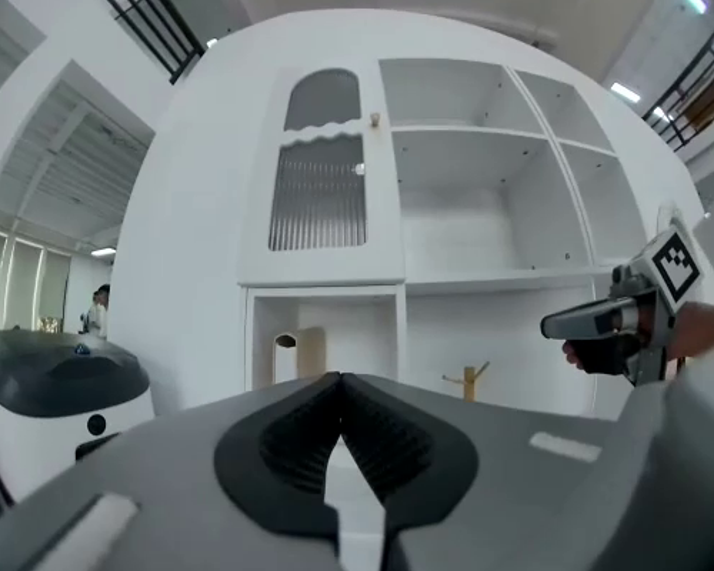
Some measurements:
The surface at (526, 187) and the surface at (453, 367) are 20.4 inches apart.
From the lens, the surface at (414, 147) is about 16.7 inches away.
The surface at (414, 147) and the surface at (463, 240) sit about 11.4 inches from each other.
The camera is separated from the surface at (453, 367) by 21.5 inches.
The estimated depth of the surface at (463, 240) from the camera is 22.7 inches.
